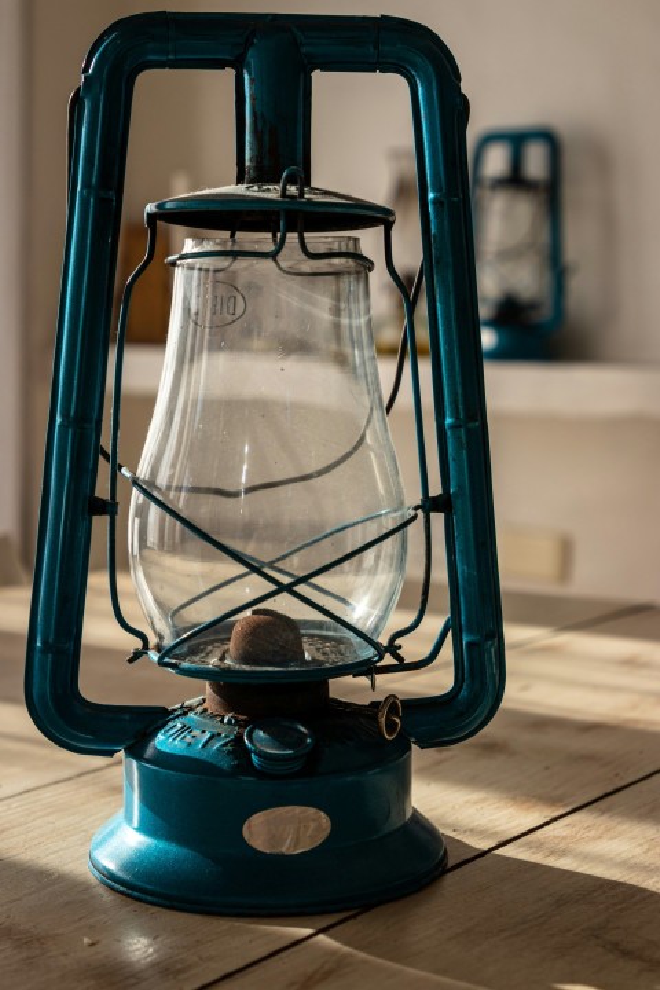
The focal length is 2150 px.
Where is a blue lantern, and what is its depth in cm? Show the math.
Pixel: (267, 488)
Edges: (267, 21), (267, 908)
Size in pixels = 908 - 21 = 887 px
Physical size ≈ 34.4 cm
Distance from the camera = focal length * physical size / size in pixels = 2150 * 34.4 / 887 = 83.4 cm
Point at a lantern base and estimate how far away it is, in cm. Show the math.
Pixel: (268, 824)
Edges: (98, 832), (431, 824)
Size in pixels = sqrt((431 - 98)^2 + (832 - 824)^2) = 333 px
Physical size ≈ 12.7 cm
Distance from the camera = focal length * physical size / size in pixels = 2150 * 12.7 / 333 = 82.0 cm
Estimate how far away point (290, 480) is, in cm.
82.9
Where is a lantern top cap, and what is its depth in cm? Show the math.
Pixel: (270, 209)
Edges: (146, 209), (393, 215)
Size in pixels = sqrt((393 - 146)^2 + (215 - 209)^2) = 247 px
Physical size ≈ 9.3 cm
Distance from the camera = focal length * physical size / size in pixels = 2150 * 9.3 / 247 = 81.0 cm
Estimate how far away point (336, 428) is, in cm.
83.8
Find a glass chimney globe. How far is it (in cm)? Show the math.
Pixel: (270, 458)
Edges: (266, 668), (270, 239)
Size in pixels = sqrt((270 - 266)^2 + (668 - 239)^2) = 429 px
Physical size ≈ 16.7 cm
Distance from the camera = focal length * physical size / size in pixels = 2150 * 16.7 / 429 = 83.7 cm
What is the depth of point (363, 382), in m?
0.849
